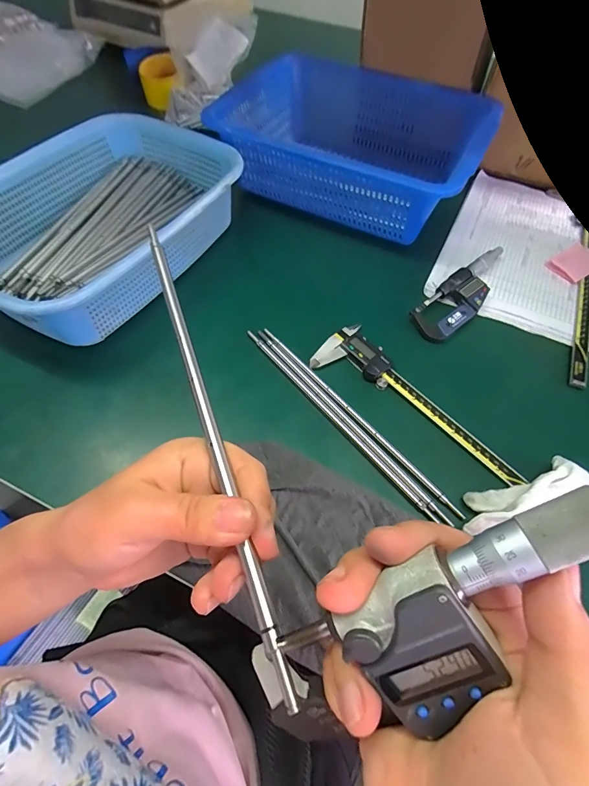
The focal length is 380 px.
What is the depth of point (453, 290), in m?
0.459
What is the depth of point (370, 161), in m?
0.505
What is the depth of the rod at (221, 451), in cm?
19.7
